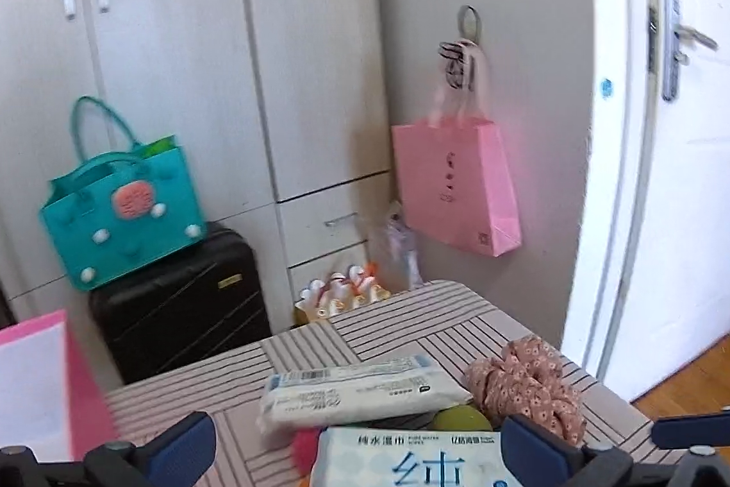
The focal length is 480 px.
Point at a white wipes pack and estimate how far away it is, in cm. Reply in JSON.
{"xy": [361, 393], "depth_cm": 30.2}
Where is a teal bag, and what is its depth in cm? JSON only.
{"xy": [124, 213], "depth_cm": 75.9}
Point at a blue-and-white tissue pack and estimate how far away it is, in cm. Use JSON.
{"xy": [418, 482], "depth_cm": 24.0}
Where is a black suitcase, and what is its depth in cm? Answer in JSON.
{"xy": [181, 303], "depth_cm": 86.2}
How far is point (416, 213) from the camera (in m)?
1.059
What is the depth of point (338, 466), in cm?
25.0
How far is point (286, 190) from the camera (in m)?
1.123
